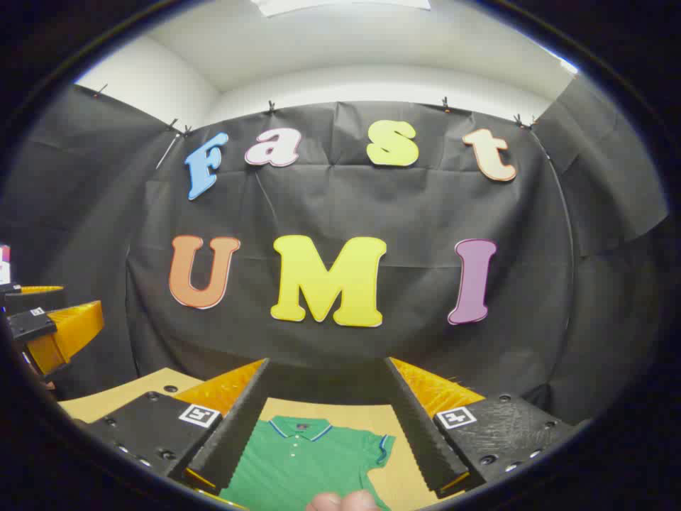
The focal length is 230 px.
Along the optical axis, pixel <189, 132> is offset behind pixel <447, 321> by 279 millimetres.
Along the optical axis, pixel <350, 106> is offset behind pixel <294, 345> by 196 millimetres.
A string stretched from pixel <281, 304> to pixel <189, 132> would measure 1245 millimetres.
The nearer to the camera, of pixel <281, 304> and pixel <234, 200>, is pixel <281, 304>.
